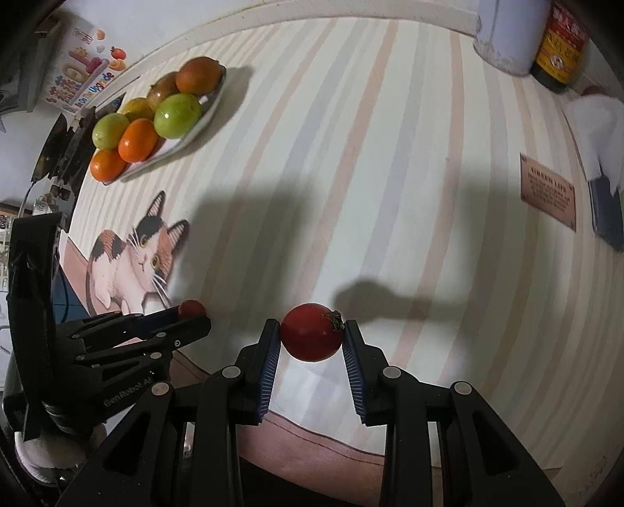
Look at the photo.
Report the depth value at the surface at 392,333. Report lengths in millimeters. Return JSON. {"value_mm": 154}
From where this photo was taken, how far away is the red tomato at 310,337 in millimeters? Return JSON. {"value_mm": 111}
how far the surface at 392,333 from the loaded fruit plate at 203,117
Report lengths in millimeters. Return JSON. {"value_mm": 267}
